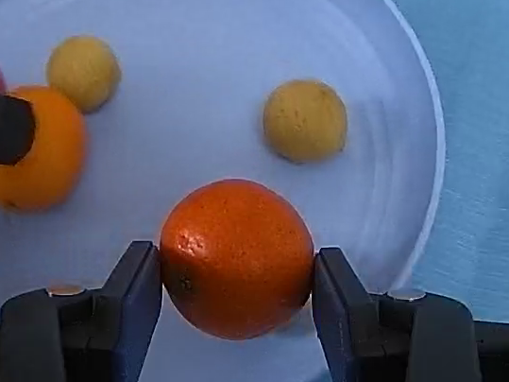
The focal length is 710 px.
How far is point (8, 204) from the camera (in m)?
0.213
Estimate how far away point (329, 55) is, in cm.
24.0
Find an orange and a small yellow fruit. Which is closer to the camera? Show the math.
Orange: pixel (237, 249), depth ≈ 13.1 cm
Small yellow fruit: pixel (85, 70), depth ≈ 23.0 cm
Depths: 13.1 < 23.0
Answer: orange
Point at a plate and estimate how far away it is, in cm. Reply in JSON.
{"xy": [211, 6], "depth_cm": 25.8}
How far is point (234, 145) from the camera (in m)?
0.228
